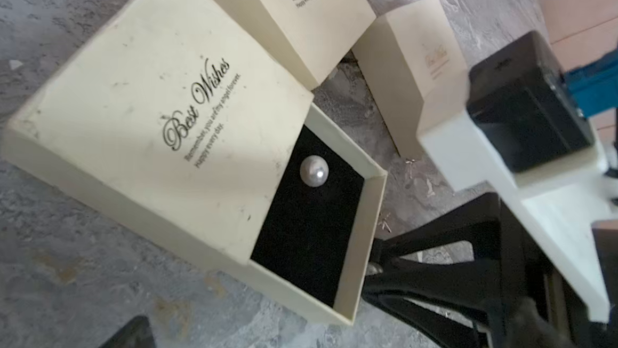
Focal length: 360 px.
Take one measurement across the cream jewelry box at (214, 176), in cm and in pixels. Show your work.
Physical size ≈ 14.2 cm
Edge pixels: (78, 50), (356, 308)
Apparent size = √((356 − 78)² + (308 − 50)²) = 379 px
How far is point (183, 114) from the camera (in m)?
0.12
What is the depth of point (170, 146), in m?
0.12
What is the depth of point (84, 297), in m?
0.12
